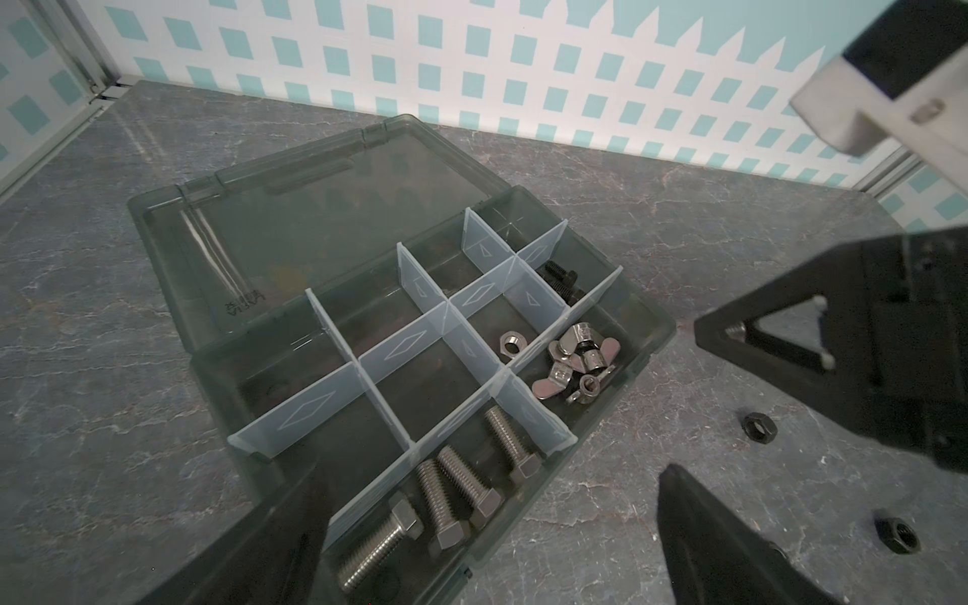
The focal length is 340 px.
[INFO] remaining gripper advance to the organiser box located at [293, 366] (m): 0.148
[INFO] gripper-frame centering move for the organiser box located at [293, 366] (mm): left: 149, down: 77
